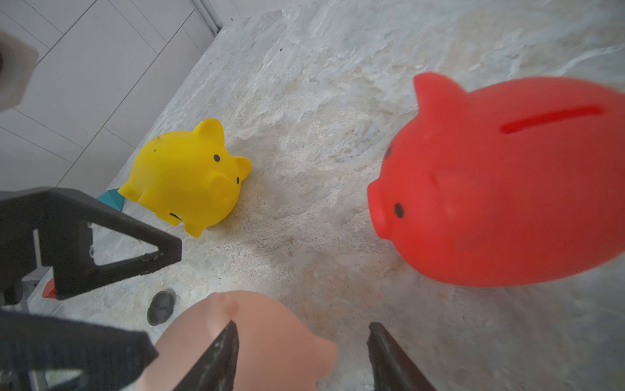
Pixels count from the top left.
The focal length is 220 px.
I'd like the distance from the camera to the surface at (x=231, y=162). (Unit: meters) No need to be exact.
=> 0.25m.
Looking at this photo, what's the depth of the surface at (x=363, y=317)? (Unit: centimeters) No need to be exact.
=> 18cm.
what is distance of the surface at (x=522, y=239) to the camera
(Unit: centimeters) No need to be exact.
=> 9cm.
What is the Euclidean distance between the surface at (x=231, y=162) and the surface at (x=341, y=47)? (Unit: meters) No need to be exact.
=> 0.24m.
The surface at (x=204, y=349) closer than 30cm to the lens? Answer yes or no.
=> Yes.
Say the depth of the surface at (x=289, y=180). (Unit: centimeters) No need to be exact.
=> 27cm.
